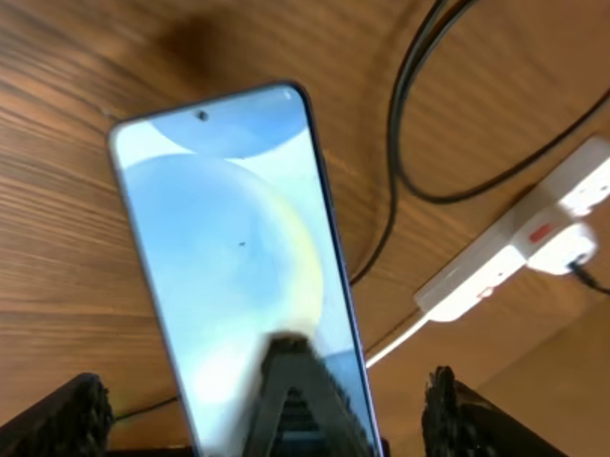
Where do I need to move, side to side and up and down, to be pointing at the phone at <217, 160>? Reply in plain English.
It needs 1.9 cm to the left and 1.7 cm up.

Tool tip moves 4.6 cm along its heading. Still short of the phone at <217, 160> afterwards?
Yep

